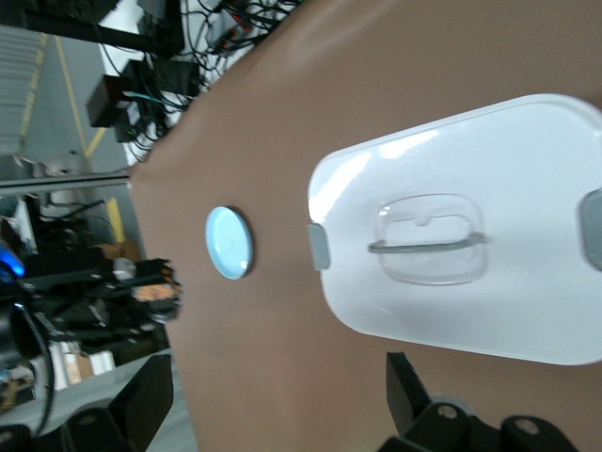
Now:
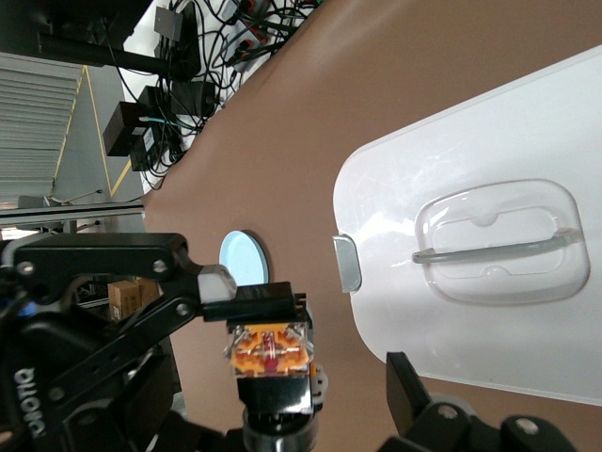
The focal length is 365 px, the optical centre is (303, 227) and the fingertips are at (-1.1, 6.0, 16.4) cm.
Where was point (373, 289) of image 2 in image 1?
[340, 269]
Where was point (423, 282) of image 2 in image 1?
[377, 265]
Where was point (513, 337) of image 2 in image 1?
[436, 308]
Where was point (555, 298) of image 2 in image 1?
[464, 281]
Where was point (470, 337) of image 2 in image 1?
[408, 307]
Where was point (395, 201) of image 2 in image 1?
[358, 200]
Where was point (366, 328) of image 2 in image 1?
[333, 298]
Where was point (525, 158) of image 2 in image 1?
[451, 178]
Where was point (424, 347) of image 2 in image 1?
[376, 314]
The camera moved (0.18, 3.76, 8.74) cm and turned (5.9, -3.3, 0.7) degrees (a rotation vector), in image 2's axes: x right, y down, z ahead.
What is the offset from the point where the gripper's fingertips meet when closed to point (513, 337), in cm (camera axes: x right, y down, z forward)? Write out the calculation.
In image 1: (436, 308)
Lens distortion: small
Corrected for the turn = (436, 308) rotated by (-5.9, 3.3, -0.7) degrees = (466, 349)
Parallax in x = 466 - 513 = -47 px
Pixels from centre = 466 - 303 = 163 px
Depth = (focal length · move right - pixels from centre · move ahead) / parallax = (365 · 0.18 - 163 · 8.74) / (-47) = (65.7 - 1424.62) / (-47) = -1358.92 / (-47) = 28.9 cm
Right of the camera ≈ 16.8 cm
Down from the camera ≈ 8.8 cm
From the fingertips = (right, down, depth) - fingertips = (16.8, 8.8, 28.9) - (-1.1, 6.0, 16.4) = (17.9, 2.8, 12.5) cm
If I closed now, would that point be between the fingertips? no
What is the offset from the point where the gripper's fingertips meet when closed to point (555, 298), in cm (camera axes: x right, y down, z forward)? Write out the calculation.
In image 1: (464, 281)
Lens distortion: small
Corrected for the turn = (464, 281) rotated by (-5.9, 3.3, -0.7) degrees = (494, 320)
Parallax in x = 494 - 555 = -61 px
Pixels from centre = 494 - 303 = 191 px
Depth = (focal length · move right - pixels from centre · move ahead) / parallax = (365 · 0.18 - 191 · 8.74) / (-61) = (65.7 - 1669.34) / (-61) = -1603.64 / (-61) = 26.3 cm
Right of the camera ≈ 18.4 cm
Down from the camera ≈ 5.2 cm
From the fingertips = (right, down, depth) - fingertips = (18.4, 5.2, 26.3) - (-1.1, 6.0, 16.4) = (19.5, -0.8, 9.9) cm
If I closed now, would that point be between the fingertips? no
